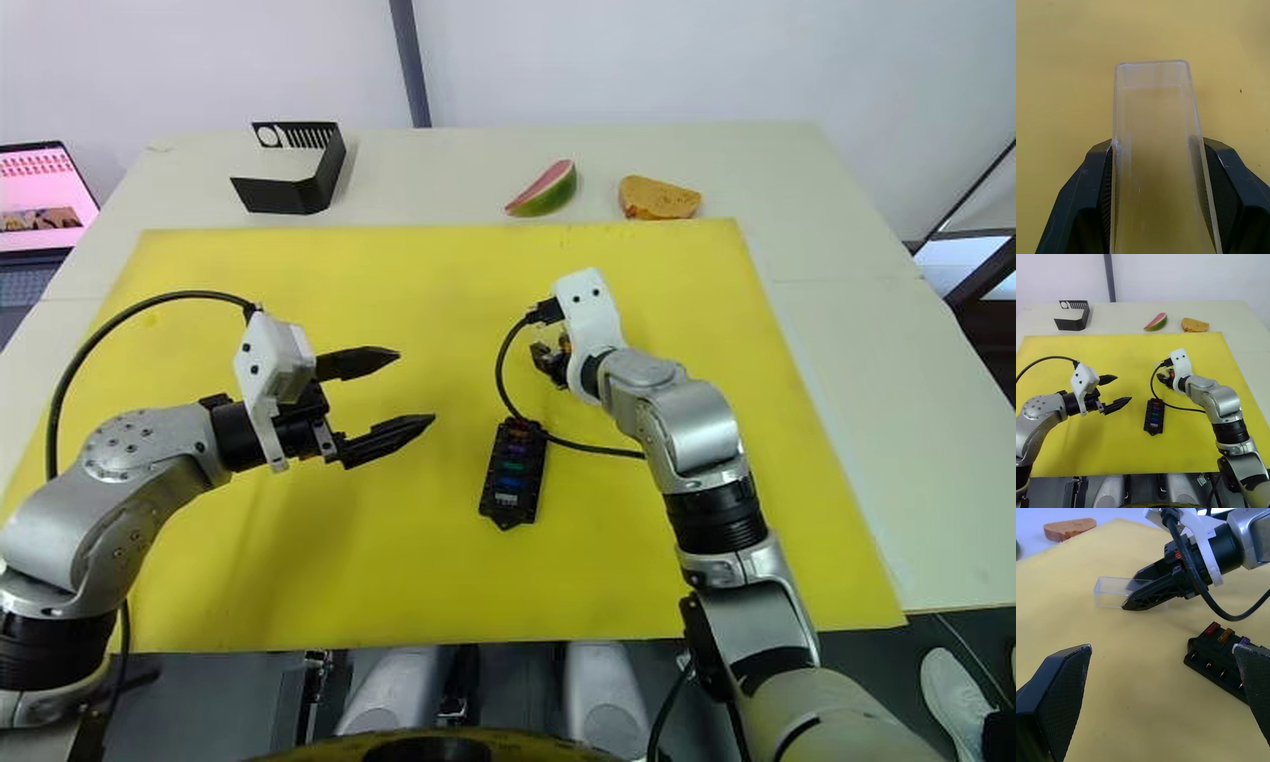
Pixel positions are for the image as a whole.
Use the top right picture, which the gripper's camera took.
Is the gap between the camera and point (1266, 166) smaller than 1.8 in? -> no
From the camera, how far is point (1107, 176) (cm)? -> approx. 7.2 cm
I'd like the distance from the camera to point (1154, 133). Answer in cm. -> approx. 10.5 cm
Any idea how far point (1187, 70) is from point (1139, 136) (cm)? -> approx. 4.6 cm
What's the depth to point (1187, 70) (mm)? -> approx. 115 mm
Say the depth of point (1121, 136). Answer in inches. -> approx. 4.1 in
